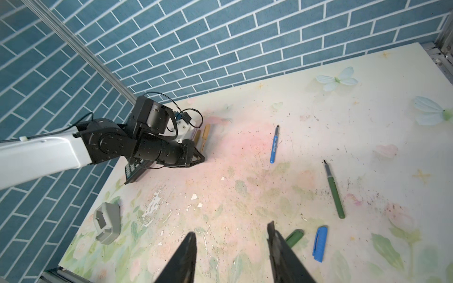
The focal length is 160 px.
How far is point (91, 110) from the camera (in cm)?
70.9
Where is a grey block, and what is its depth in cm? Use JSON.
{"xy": [107, 220], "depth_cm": 51.2}
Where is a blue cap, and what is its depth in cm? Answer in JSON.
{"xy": [319, 244], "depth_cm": 30.0}
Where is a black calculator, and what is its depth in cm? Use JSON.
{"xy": [134, 172], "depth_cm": 60.4}
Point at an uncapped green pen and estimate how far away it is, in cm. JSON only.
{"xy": [334, 194], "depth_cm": 33.4}
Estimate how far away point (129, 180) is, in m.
0.586
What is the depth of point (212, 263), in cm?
36.2
